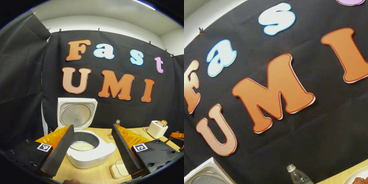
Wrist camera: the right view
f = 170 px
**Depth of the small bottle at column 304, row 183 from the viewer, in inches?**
roughly 18.5 in

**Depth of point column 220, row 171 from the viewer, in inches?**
roughly 19.3 in

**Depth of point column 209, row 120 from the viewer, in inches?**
roughly 37.5 in

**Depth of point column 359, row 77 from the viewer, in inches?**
roughly 26.1 in

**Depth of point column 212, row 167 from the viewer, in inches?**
roughly 19.1 in

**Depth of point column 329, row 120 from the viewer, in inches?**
roughly 27.7 in

